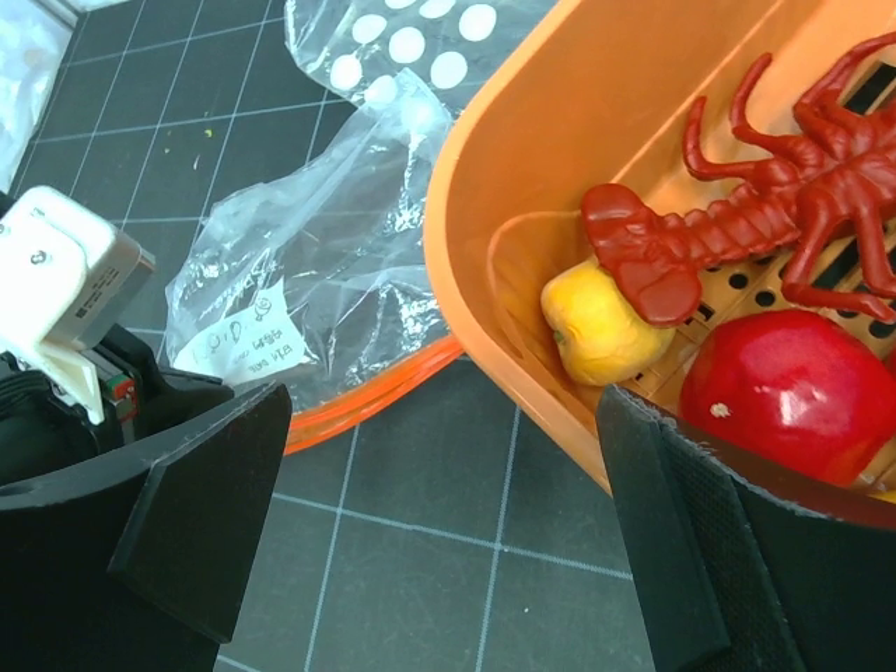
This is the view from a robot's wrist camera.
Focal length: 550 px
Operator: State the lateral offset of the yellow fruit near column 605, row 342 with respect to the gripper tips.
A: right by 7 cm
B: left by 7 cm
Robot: A
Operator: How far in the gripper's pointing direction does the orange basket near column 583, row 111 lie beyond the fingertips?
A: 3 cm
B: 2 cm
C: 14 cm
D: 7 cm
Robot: C
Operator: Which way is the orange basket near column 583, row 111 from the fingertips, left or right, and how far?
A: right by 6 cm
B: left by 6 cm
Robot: A
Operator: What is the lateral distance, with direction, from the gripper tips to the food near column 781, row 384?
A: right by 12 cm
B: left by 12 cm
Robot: A
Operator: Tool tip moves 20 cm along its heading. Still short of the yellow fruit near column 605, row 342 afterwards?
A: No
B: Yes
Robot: A
